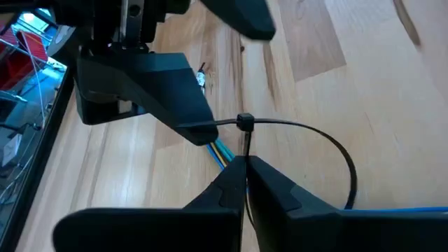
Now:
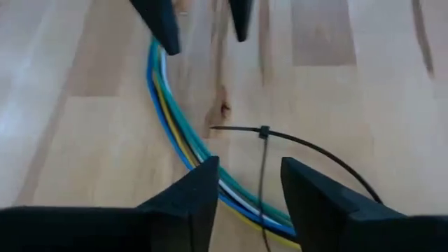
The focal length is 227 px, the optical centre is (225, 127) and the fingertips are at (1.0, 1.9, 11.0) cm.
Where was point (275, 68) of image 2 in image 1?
[281, 88]
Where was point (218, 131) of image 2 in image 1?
[248, 148]
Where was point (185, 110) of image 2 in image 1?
[225, 141]
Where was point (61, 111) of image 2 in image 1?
[154, 161]
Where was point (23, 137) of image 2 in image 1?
[138, 184]
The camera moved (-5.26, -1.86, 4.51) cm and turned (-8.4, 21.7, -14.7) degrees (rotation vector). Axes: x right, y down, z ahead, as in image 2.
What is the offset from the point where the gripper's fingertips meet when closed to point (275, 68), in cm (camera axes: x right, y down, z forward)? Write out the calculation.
Match in image 1: (281, 88)
Lens distortion: small
With the camera's turn undone = (281, 88) rotated by (8.4, -21.7, 14.7) degrees = (207, 59)
Disparity in x = 207 − 275 = -68 px
Pixels from centre = 207 − 225 = -18 px
Depth = (focal length × move right − pixels from centre × move ahead) ÷ disparity = (227 × (-5.26) − (-18) × 4.51) ÷ (-68) = (-1194.02 − (-81.18)) ÷ (-68) = -1112.84 ÷ (-68) = 16.4 cm
Right of the camera = (x − centre x) × depth ÷ focal length = (275 − 225) × 16.4 ÷ 227 = 3.6 cm
Down from the camera = (y − centre y) × depth ÷ focal length = (68 − 127) × 16.4 ÷ 227 = -4.3 cm
From the fingertips = (right, down, depth) − fingertips = (3.6, -4.3, 16.4) − (1.0, 1.9, 11.0) = (2.6, -6.2, 5.4) cm
Would closing now pinch that exact spot? no
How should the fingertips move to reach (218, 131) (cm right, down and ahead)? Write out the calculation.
Match in image 1: (248, 148)
Lens distortion: small
With the camera's turn undone = (248, 148) rotated by (8.4, -21.7, 14.7) degrees = (159, 109)
Disparity in x = 159 − 218 = -59 px
Pixels from centre = 159 − 225 = -66 px
Depth = (focal length × move right − pixels from centre × move ahead) ÷ disparity = (227 × (-5.26) − (-66) × 4.51) ÷ (-59) = (-1194.02 − (-297.66)) ÷ (-59) = -896.36 ÷ (-59) = 15.2 cm
Right of the camera = (x − centre x) × depth ÷ focal length = (218 − 225) × 15.2 ÷ 227 = -0.5 cm
Down from the camera = (y − centre y) × depth ÷ focal length = (131 − 127) × 15.2 ÷ 227 = 0.3 cm
From the fingertips = (right, down, depth) − fingertips = (-0.5, 0.3, 15.2) − (1.0, 1.9, 11.0) = (-1.5, -1.6, 4.2) cm
Would closing now pinch that exact spot? no
